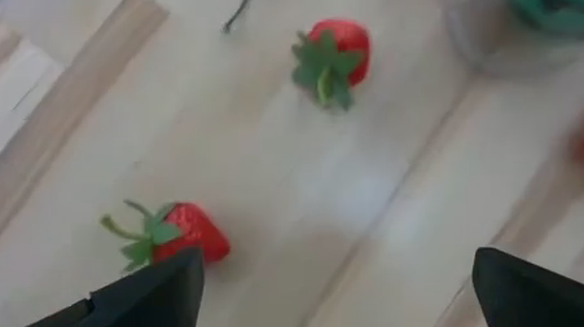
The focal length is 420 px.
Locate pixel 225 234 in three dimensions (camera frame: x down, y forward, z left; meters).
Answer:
(0.035, 0.202, 0.032)

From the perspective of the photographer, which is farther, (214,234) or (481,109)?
(481,109)

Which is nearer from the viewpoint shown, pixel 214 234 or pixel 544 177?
pixel 214 234

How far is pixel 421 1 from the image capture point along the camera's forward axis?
22.1 centimetres

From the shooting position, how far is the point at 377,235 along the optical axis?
205mm

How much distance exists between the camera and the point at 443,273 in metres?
0.205

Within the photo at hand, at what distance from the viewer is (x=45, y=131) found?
203 mm

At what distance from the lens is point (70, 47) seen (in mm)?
208

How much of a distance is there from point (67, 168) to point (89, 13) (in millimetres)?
76

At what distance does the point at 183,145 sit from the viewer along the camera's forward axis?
0.206m

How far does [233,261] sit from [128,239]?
51mm

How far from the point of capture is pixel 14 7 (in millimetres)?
209

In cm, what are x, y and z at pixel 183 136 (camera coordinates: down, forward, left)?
(-1.3, 20.6, 5.3)

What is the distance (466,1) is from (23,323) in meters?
0.271

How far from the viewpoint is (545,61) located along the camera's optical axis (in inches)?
8.70

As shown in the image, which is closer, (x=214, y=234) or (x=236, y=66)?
(x=214, y=234)

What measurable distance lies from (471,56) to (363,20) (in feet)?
0.196

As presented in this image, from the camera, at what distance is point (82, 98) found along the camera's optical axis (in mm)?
205

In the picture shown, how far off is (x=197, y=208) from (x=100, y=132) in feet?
0.202

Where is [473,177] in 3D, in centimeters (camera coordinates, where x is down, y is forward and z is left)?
(0.7, 21.1, -9.3)
